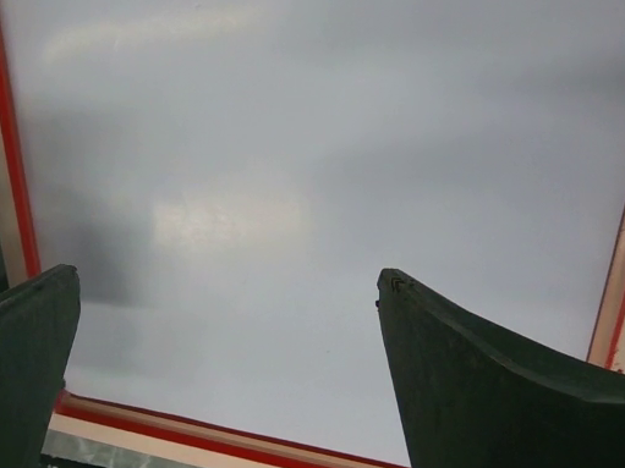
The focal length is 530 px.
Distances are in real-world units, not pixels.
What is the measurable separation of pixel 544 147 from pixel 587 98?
0.080 feet

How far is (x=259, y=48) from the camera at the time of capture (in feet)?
0.80

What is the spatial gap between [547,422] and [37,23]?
289 mm

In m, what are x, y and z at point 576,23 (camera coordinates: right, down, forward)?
(0.103, -0.083, 0.218)

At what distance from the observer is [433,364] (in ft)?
0.35

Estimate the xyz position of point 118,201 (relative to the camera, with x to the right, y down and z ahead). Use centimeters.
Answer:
(-11.1, -1.9, 29.1)

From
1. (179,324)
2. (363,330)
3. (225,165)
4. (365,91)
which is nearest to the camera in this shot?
(365,91)

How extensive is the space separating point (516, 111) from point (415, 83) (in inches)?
1.72

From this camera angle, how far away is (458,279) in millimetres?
269

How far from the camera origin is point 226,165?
26.9cm

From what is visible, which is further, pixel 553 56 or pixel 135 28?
pixel 135 28

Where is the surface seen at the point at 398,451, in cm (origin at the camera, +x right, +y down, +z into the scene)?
(4.7, 12.4, 31.6)

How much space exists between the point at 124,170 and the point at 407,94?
0.15 meters

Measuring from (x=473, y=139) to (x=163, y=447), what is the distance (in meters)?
0.26

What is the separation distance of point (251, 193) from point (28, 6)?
0.501 feet

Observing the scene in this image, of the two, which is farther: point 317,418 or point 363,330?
point 317,418

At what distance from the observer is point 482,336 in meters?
0.10

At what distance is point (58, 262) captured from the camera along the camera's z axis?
0.32 m

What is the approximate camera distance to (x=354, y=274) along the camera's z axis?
0.28 metres

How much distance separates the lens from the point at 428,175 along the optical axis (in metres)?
0.25

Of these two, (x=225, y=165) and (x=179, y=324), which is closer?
(x=225, y=165)

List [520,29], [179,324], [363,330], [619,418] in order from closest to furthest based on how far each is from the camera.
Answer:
[619,418] < [520,29] < [363,330] < [179,324]

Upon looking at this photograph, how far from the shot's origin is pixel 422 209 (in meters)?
0.26
